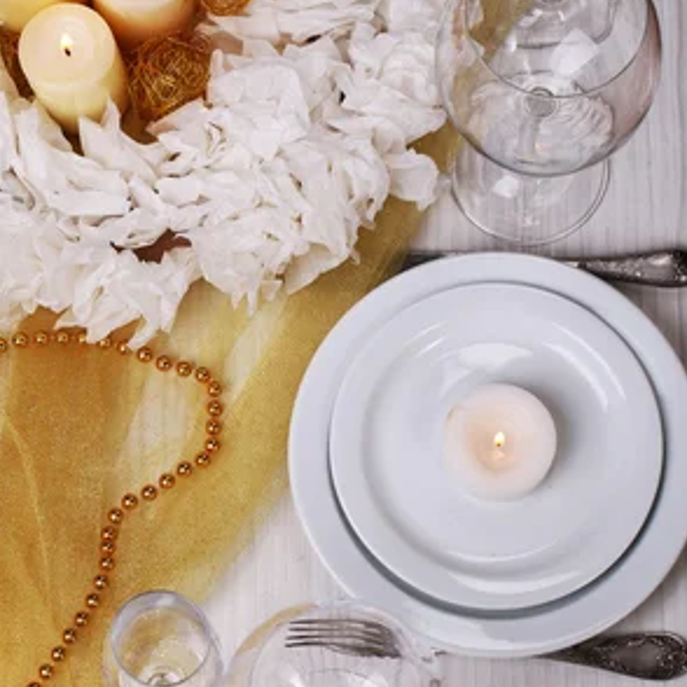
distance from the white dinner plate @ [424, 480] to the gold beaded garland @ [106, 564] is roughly 19 cm
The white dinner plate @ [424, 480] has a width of 18 cm.
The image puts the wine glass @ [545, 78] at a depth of 119 cm.
